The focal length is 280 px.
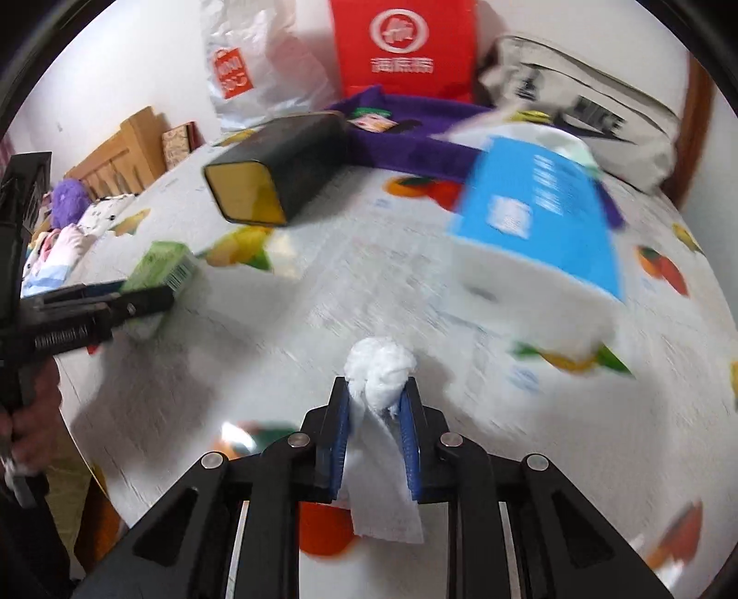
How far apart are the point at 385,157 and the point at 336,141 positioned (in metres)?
0.051

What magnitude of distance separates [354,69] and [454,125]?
0.688ft

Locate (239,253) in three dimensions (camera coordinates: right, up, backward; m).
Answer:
(-0.106, 0.047, -0.200)

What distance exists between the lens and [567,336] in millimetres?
119

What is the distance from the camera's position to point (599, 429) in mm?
105

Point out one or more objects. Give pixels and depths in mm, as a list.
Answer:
- crumpled white tissue [381,369]: 110 mm

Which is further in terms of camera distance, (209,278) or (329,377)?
(209,278)

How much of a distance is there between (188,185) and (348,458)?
396 millimetres

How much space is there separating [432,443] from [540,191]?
5.40 inches

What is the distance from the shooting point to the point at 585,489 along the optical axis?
8.9cm

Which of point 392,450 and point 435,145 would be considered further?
point 435,145

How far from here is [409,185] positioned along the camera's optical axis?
0.782 feet

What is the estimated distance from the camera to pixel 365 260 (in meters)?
0.185

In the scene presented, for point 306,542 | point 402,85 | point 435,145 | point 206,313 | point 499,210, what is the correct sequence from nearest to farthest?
point 306,542 → point 499,210 → point 206,313 → point 435,145 → point 402,85

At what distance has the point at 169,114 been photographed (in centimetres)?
56.6

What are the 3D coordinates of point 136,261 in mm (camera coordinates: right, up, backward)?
(-248, 54, -214)

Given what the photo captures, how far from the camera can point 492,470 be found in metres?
0.062

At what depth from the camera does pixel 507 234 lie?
0.358 ft
